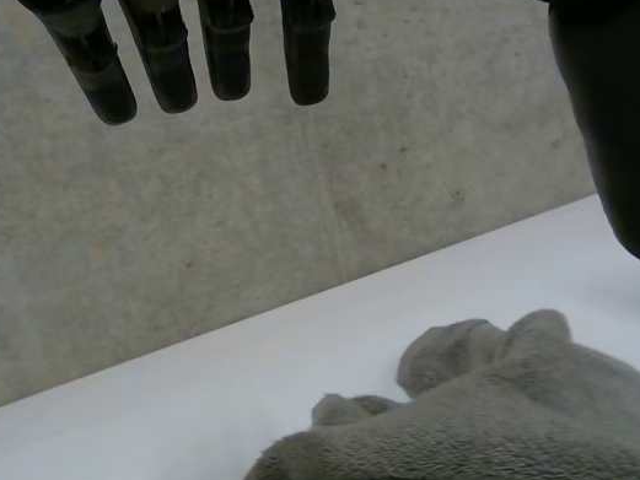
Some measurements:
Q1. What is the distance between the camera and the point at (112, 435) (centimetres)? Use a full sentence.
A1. The estimated depth of the point at (112, 435) from the camera is 47.8 cm.

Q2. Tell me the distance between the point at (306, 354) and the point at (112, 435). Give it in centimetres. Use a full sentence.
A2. The point at (306, 354) and the point at (112, 435) are 21.6 cm apart.

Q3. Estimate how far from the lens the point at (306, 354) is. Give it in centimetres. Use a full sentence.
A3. The distance from the camera to the point at (306, 354) is 55.1 cm.

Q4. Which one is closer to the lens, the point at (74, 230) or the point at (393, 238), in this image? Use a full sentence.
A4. Of the point at (74, 230) and the point at (393, 238), nearest the camera position is the point at (74, 230).

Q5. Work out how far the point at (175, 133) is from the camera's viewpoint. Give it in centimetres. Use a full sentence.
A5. The camera is separated from the point at (175, 133) by 61.8 cm.

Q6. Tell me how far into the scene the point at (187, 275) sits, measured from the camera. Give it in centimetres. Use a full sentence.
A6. The distance between the lens and the point at (187, 275) is 65.1 cm.

